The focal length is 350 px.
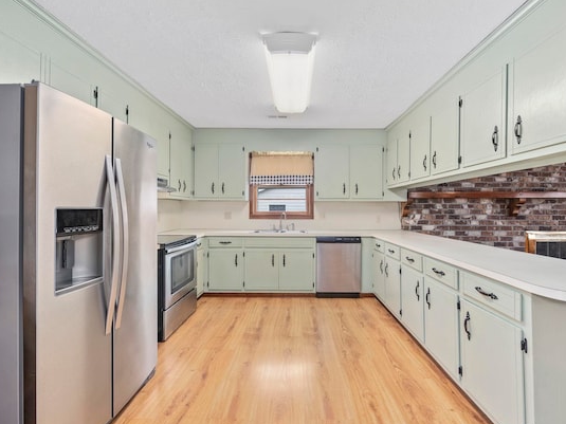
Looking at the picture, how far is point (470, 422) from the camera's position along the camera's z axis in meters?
1.89

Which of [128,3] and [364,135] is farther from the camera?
[364,135]

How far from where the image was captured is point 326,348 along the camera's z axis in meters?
2.93

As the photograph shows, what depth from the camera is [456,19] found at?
2.10 meters

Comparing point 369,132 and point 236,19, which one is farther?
point 369,132

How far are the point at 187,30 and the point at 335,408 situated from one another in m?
2.54

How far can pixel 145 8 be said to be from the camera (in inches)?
80.4

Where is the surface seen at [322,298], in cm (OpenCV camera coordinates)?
(52, 116, 459)

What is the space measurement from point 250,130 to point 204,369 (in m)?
3.35

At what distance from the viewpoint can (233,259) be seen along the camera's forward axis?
15.1ft

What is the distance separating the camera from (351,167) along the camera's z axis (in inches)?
194

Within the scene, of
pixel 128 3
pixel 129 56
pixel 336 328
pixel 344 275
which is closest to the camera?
pixel 128 3

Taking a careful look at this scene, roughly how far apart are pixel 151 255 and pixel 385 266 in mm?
2619

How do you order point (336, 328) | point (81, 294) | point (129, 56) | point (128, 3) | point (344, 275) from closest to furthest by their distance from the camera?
1. point (81, 294)
2. point (128, 3)
3. point (129, 56)
4. point (336, 328)
5. point (344, 275)

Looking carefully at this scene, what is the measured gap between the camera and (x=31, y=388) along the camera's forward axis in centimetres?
137

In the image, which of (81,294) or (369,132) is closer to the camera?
(81,294)

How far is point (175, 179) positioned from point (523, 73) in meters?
3.62

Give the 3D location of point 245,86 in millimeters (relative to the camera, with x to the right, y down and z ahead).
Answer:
(-345, -1180, 3264)

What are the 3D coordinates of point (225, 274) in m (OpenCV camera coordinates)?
(-0.76, 0.83, 4.62)

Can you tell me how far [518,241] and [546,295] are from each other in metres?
2.90

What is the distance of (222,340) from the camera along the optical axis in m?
3.12

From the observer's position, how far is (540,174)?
3845 millimetres

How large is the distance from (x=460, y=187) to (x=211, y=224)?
3470 millimetres
